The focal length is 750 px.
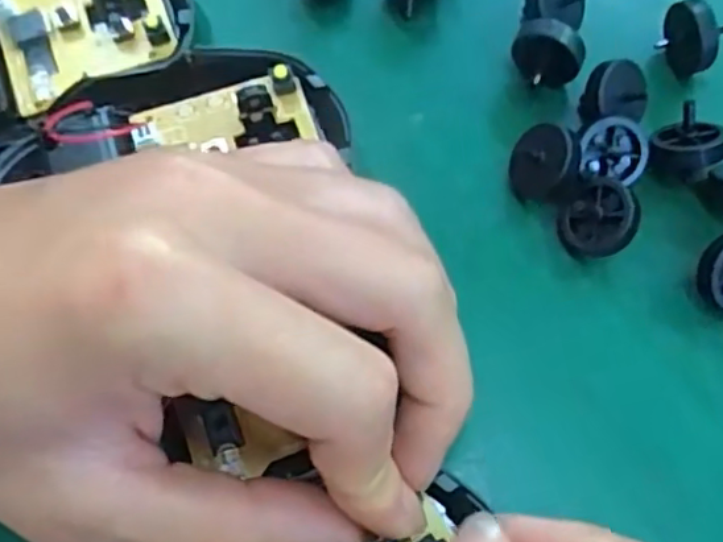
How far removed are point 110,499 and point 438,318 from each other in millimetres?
69

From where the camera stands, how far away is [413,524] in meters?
0.155

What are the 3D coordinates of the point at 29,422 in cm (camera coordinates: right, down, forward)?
(-5.4, 2.5, 12.5)

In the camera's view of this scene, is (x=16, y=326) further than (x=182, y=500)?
No

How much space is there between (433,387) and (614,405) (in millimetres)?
59

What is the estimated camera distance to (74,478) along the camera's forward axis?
134 millimetres

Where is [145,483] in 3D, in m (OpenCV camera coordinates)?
(-0.040, 0.039, 0.139)

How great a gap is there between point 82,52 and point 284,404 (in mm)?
147

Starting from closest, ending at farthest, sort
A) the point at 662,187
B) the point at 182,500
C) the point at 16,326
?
the point at 16,326, the point at 182,500, the point at 662,187

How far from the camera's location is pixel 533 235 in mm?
202

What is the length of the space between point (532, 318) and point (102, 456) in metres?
0.110

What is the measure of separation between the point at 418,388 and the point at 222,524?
0.046 metres

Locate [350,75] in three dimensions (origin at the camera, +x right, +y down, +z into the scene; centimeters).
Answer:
(-0.3, -5.8, 22.8)

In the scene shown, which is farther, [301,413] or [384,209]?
[384,209]

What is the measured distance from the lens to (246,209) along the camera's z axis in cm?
13.3

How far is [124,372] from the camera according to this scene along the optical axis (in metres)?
0.119

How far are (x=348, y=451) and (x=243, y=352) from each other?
0.028 meters

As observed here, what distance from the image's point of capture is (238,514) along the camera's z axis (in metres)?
0.144

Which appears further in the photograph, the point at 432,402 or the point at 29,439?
the point at 432,402

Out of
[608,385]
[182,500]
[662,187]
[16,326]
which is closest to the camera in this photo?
[16,326]

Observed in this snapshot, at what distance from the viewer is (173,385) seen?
123 mm

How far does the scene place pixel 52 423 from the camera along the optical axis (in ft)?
0.415

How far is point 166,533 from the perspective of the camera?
0.460ft
